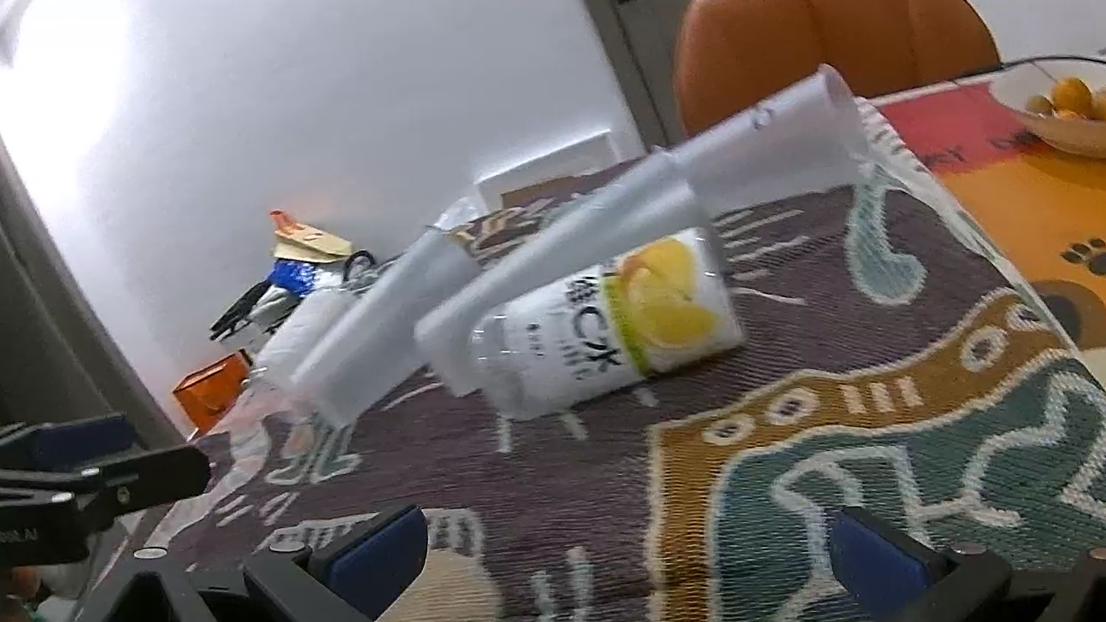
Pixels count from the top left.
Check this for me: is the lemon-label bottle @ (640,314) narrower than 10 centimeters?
Yes.

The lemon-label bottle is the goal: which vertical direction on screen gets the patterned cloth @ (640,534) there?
Up.

